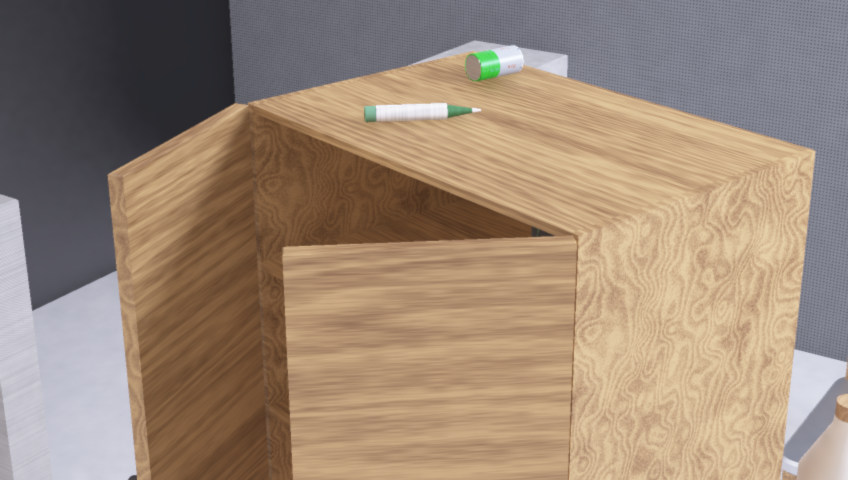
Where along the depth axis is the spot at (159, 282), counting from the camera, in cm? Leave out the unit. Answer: 115
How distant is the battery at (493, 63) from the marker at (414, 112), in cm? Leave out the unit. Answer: 14
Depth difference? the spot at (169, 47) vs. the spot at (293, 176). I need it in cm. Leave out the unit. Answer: 344
